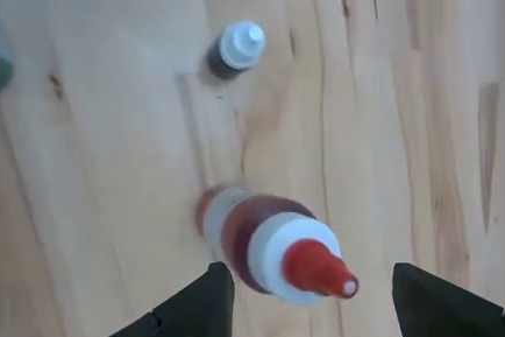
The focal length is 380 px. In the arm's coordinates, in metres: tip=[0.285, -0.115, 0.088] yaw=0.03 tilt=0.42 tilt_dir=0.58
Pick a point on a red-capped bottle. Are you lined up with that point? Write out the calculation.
Red-capped bottle: at (277, 252)
Where the gripper would land: (315, 276)
Error right in the image ≈ -0.009 m
Error up in the image ≈ 0.006 m
Image right, in the arm's axes = (cos(yaw), sin(yaw)) = (cos(0.03), sin(0.03)) = (1.000, 0.030)
Image up, in the arm's axes = (-sin(yaw), cos(yaw)) = (-0.030, 1.000)
Move = error right * image right + error up * image up = -0.009 * (1.000, 0.030) + 0.006 * (-0.030, 1.000) = (-0.009, 0.006) m
Target = tip + move = (0.285, -0.115) + (-0.009, 0.006) = (0.276, -0.109) m
Length of the move = sqrt((-0.009)^2 + 0.006^2) = 0.011 m
Lined up (within 0.02 m)? 0.011 < 0.02, so yes
